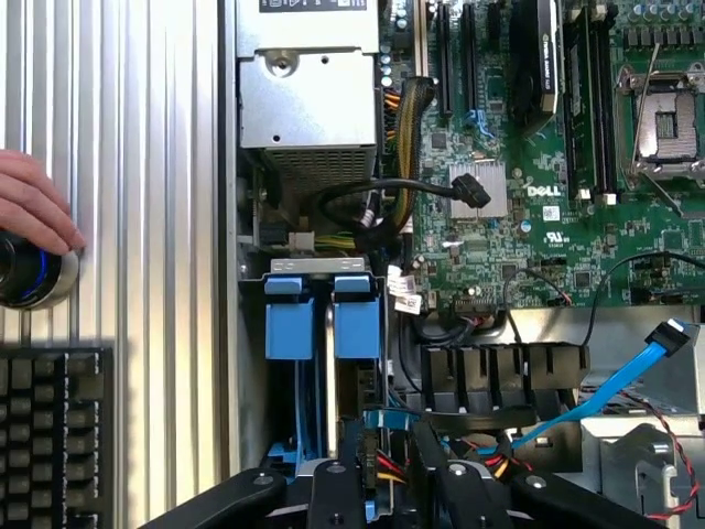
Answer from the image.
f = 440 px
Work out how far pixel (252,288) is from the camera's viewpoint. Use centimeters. ~21.2 centimeters
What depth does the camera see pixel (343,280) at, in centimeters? ~20.1 centimeters
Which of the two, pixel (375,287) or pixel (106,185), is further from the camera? pixel (106,185)
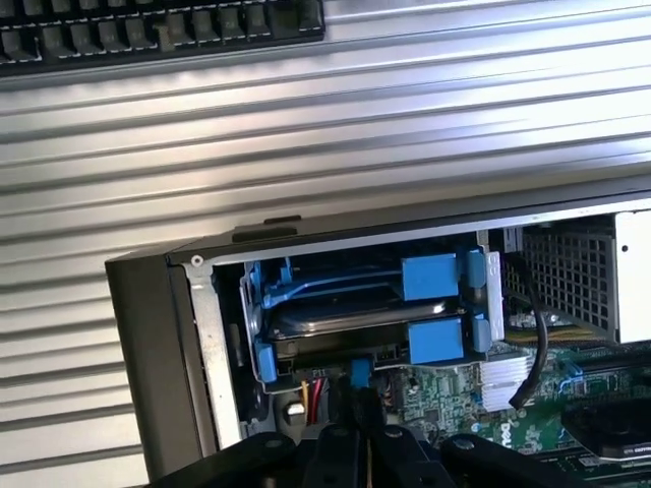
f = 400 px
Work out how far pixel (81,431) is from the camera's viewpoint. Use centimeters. ~36.0 centimeters
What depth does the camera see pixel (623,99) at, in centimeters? ~34.8 centimeters
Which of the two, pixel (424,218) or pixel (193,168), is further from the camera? pixel (193,168)
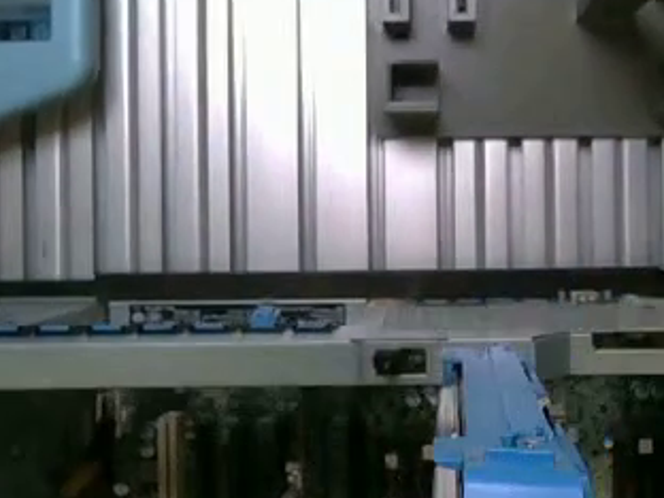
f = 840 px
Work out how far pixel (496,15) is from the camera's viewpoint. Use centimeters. ~45.8 centimeters
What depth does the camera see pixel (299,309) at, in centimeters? ~46.4 centimeters
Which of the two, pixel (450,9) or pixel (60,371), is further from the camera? pixel (450,9)
